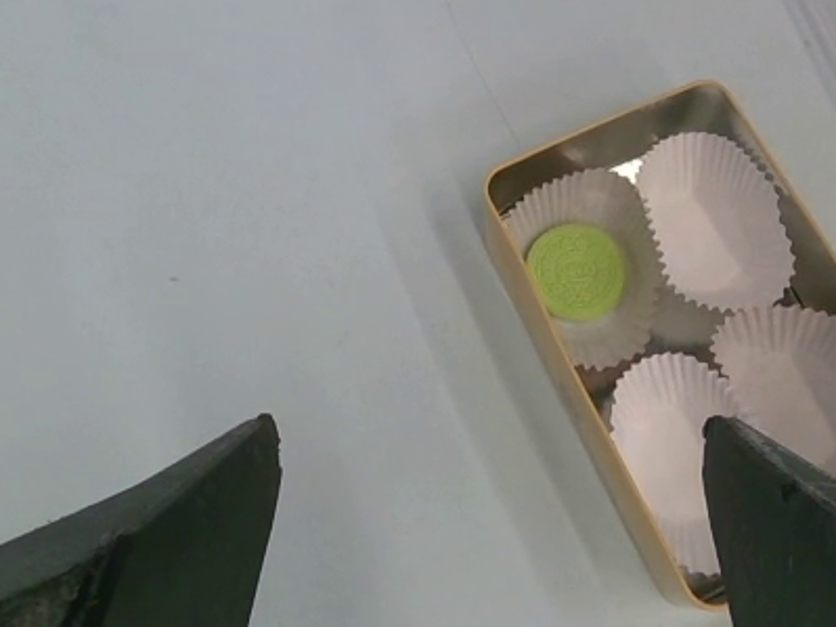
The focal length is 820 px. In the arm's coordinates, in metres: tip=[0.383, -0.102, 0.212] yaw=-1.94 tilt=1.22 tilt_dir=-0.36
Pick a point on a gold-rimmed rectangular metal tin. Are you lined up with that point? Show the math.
Gold-rimmed rectangular metal tin: at (619, 139)
Where the gripper would land if lowered straight down: (507, 549)
Error right in the image: about 0.051 m
Error up in the image: about 0.169 m
Image right, in the arm's axes = (cos(yaw), sin(yaw)) = (cos(-1.94), sin(-1.94)) = (-0.361, -0.933)
Image up, in the arm's axes = (-sin(yaw), cos(yaw)) = (0.933, -0.361)
Move = error right * image right + error up * image up = 0.051 * (-0.361, -0.933) + 0.169 * (0.933, -0.361) = (0.139, -0.109) m
New position = tip + move = (0.383, -0.102) + (0.139, -0.109) = (0.522, -0.211) m
Length of the move = sqrt(0.139^2 + (-0.109)^2) = 0.177 m
Lined up (within 0.02 m)? 0.177 >= 0.02, so no
